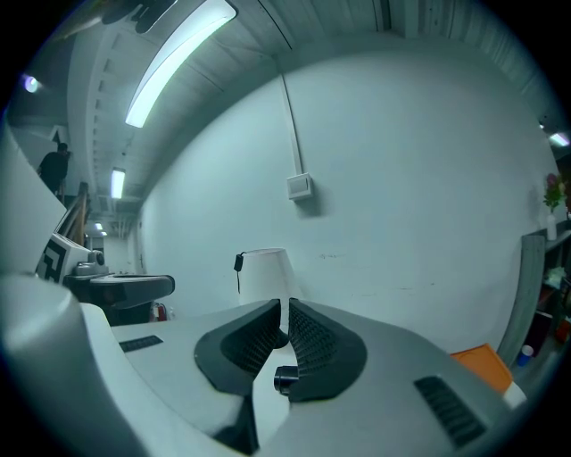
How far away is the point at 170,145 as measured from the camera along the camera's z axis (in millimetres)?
1296

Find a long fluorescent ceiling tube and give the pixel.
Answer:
[177, 58]

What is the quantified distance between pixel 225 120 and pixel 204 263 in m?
1.040

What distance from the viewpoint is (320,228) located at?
0.491 meters

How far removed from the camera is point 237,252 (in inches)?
26.55

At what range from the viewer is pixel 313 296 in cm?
49.8

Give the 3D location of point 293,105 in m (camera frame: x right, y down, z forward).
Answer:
(0.042, -0.631, 0.537)

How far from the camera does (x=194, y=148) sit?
3.130ft

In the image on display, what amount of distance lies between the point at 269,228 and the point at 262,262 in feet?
0.740

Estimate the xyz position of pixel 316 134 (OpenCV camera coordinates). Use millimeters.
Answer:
(130, -407, 493)

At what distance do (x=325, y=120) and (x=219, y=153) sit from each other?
68.3cm

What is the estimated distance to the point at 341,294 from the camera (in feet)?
1.486

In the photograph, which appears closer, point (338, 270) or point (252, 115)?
point (338, 270)

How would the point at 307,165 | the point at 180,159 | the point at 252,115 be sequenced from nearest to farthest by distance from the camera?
1. the point at 307,165
2. the point at 252,115
3. the point at 180,159

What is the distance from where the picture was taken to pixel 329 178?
0.474m

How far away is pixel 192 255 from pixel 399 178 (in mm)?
1274

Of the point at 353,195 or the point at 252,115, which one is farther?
the point at 252,115

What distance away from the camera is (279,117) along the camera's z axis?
574 millimetres
